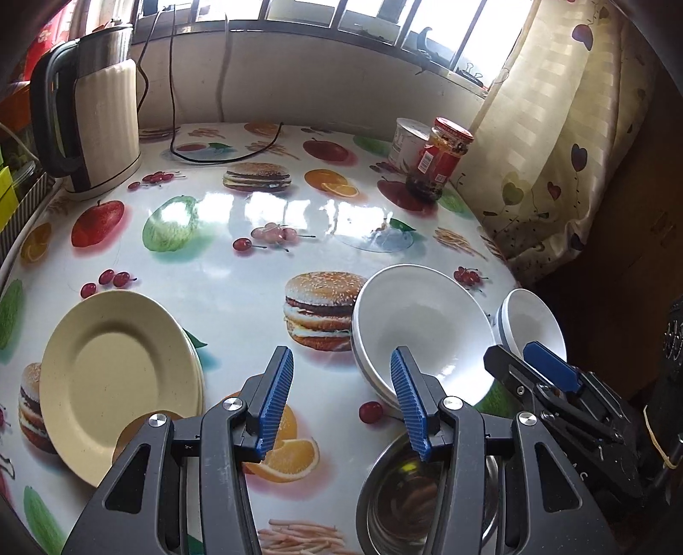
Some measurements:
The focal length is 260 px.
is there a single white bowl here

Yes.

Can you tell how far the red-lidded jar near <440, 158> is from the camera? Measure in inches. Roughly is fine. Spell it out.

Thirteen inches.

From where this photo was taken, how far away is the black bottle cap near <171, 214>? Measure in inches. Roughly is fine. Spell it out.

Not in the image.

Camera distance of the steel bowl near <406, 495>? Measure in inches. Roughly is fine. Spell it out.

Six inches.

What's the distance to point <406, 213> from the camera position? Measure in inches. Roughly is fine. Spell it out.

Fourteen inches.

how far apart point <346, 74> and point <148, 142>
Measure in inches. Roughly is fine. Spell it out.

Sixteen inches.

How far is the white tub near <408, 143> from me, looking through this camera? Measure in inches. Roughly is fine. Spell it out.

Fifteen inches.

